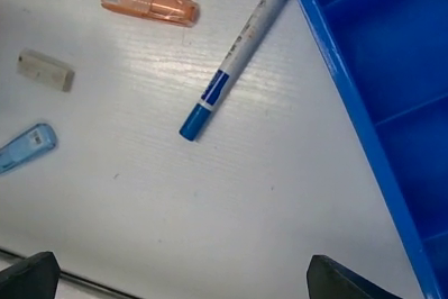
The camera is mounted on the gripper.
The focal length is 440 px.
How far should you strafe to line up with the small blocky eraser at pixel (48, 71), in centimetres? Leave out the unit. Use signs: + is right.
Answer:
-13.3
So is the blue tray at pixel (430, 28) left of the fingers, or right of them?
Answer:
right
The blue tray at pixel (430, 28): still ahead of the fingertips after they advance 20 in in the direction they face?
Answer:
Nope
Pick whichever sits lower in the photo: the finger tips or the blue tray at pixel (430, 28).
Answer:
The finger tips
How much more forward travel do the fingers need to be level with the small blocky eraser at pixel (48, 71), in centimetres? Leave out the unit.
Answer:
27.4
